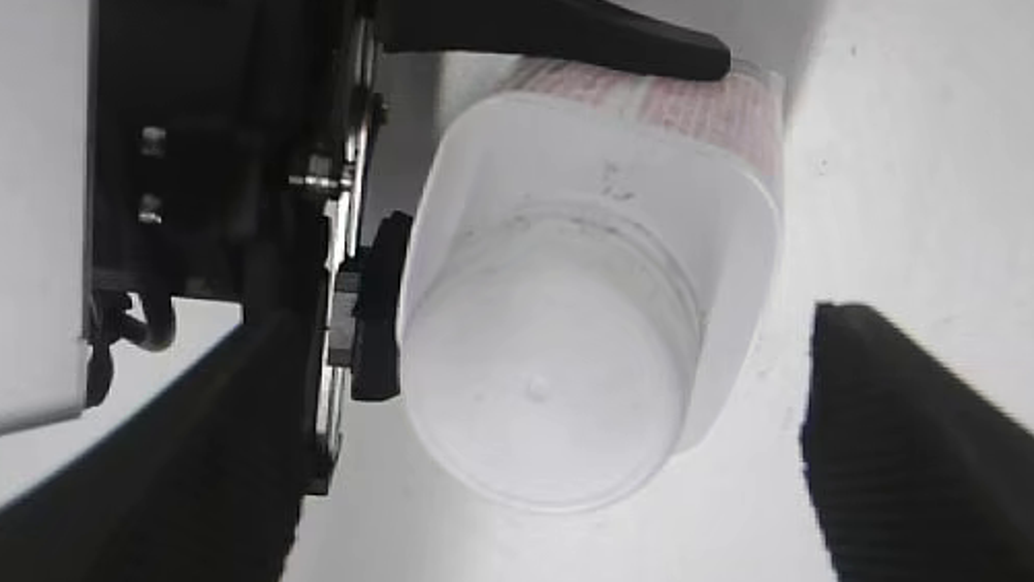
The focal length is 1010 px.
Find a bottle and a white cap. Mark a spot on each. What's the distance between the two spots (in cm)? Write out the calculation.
Bottle: pixel (593, 254), depth ≈ 13.1 cm
White cap: pixel (552, 343), depth ≈ 12.8 cm
Offset across the image ≈ 1.2 cm
Depth offset = 13.1 - 12.8 = 0.3 cm
Total distance = √(offset across the image² + depth offset²) = √(1.2² + 0.3²) = 1.2 cm
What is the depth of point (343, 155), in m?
0.18
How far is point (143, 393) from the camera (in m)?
0.29
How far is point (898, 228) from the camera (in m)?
0.24
